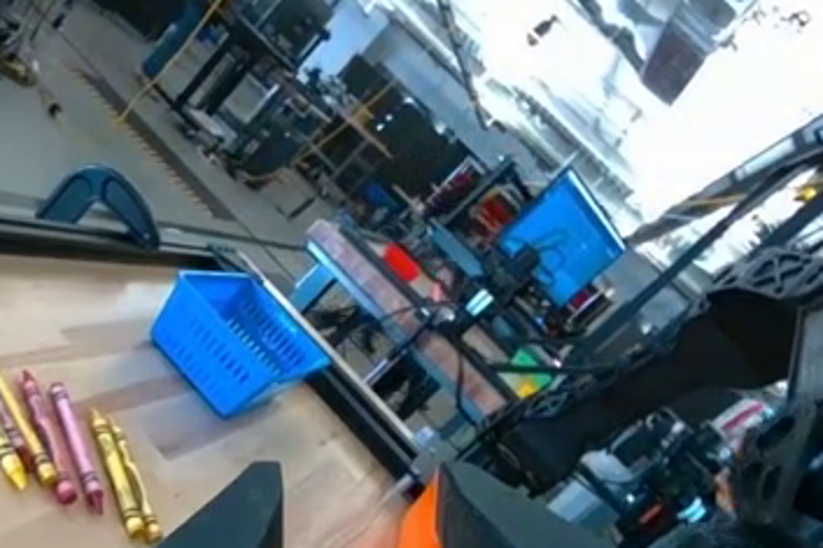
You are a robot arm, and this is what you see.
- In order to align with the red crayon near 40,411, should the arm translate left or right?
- left
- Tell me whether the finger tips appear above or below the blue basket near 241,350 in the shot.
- below
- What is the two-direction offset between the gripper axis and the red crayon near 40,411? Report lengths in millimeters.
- 148 mm left, 100 mm down
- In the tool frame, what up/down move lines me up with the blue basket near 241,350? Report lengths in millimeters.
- 119 mm down
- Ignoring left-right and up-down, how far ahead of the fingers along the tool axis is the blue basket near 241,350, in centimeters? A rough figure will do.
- 42 cm
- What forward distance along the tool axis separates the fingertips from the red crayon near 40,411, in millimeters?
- 269 mm
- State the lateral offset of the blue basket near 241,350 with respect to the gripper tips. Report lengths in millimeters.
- 55 mm left
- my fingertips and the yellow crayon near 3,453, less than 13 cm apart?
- no
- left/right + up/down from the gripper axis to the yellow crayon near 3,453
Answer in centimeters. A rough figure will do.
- 15 cm left, 10 cm down
